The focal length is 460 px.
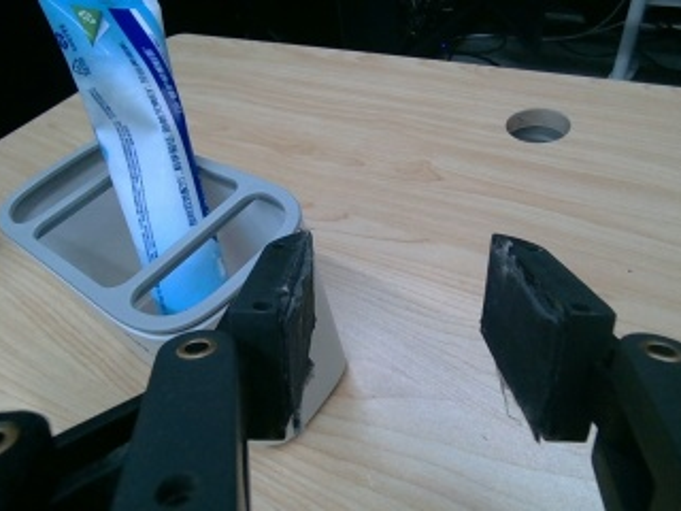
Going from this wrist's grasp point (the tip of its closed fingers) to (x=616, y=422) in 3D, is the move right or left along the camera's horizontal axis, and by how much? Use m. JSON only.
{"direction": "right", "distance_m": 0.027}

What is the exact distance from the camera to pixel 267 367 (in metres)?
0.075

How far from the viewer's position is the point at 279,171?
0.395 meters

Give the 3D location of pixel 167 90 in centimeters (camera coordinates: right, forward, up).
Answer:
(-7.3, 19.7, 6.9)

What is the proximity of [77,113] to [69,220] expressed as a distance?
0.415 metres

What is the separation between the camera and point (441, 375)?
9.48 inches

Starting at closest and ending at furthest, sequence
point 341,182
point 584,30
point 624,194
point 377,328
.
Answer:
point 377,328 < point 624,194 < point 341,182 < point 584,30

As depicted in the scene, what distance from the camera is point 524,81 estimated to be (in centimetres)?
41.2

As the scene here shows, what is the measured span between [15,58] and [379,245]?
0.695 metres

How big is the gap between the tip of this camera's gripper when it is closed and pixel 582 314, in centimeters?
4.9

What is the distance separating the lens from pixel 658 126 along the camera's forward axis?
33.4 centimetres

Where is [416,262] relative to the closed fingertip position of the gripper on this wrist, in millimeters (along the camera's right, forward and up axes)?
(34, 185, 2)

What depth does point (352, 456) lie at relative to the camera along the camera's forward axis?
0.223 meters

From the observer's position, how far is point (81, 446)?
64mm

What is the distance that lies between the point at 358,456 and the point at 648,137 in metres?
0.306

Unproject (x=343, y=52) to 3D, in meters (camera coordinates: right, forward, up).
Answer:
(0.004, 0.525, 0.231)

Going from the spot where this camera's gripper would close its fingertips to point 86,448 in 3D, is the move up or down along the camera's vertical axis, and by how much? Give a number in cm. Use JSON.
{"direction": "down", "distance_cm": 2.0}

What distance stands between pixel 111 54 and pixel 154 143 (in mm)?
36

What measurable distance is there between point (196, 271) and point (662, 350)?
0.168 m

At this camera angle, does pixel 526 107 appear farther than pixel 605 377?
Yes

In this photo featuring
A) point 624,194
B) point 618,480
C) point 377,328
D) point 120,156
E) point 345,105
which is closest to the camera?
point 618,480

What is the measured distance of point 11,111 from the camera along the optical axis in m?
0.716

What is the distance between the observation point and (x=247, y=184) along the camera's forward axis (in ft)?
0.642

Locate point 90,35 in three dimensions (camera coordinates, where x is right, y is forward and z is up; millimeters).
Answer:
(-96, 182, 85)

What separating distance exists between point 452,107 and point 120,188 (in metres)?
0.297

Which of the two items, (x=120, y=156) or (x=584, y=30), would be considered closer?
(x=120, y=156)

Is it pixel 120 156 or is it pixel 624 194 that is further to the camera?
pixel 624 194
